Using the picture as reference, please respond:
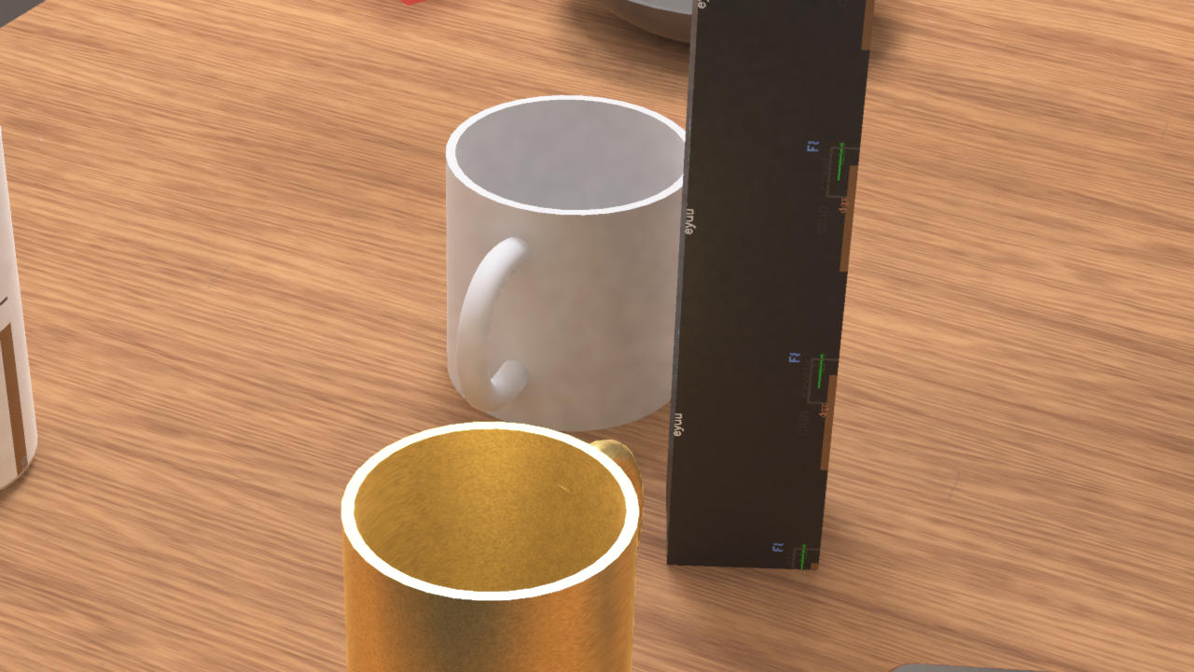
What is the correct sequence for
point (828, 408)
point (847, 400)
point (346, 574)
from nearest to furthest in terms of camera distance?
point (346, 574), point (828, 408), point (847, 400)

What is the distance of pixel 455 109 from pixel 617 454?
37.1 cm

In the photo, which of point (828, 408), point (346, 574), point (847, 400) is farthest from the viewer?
point (847, 400)

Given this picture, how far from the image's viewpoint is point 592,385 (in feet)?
2.556

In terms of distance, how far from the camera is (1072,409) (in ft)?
2.650

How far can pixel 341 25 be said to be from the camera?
3.434 feet

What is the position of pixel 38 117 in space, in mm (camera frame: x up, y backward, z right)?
(89, -966, -227)

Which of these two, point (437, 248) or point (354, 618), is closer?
point (354, 618)

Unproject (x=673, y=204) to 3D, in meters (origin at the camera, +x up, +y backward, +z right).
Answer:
(0.042, -0.761, 0.025)

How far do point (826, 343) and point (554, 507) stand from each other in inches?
4.10

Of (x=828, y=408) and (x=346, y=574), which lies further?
(x=828, y=408)

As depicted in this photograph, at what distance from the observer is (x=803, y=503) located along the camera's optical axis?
28.13 inches

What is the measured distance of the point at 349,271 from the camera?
871mm

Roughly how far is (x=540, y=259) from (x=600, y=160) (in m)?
0.080

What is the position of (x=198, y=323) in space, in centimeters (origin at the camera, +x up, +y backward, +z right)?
(0.4, -83.8, -14.1)

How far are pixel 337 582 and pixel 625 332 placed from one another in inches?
5.05

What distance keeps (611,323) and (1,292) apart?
19.2 cm

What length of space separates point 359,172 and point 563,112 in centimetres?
14.7

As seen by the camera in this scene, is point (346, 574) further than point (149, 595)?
No

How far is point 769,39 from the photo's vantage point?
633 millimetres

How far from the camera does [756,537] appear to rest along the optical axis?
0.722 m

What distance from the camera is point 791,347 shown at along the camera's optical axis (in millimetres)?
685

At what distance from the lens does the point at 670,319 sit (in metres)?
0.785
